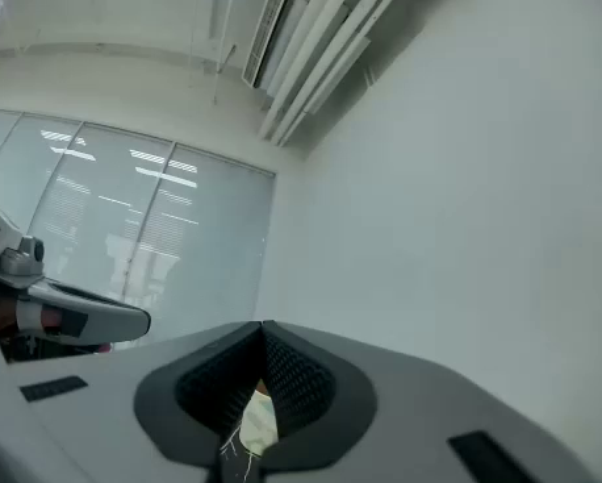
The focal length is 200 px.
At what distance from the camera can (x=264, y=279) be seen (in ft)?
5.556

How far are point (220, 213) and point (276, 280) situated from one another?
78.2 centimetres

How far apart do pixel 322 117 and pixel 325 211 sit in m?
1.152

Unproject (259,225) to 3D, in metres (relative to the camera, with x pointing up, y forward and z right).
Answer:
(0.145, 1.804, -0.381)

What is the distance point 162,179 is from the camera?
1430 mm

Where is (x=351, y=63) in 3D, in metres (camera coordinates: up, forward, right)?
(1.311, 1.178, 0.438)

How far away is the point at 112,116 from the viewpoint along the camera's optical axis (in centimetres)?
120.1

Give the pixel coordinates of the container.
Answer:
(259, 421)

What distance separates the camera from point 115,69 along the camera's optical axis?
1198 millimetres

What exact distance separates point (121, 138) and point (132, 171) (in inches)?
16.04

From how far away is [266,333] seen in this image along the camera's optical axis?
0.099m

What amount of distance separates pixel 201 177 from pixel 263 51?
47.32 inches

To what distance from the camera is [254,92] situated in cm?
202.7

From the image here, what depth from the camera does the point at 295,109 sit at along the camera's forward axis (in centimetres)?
157.7

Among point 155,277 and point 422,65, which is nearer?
point 422,65

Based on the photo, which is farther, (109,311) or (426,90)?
(426,90)

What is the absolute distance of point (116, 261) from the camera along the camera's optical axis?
3.812ft
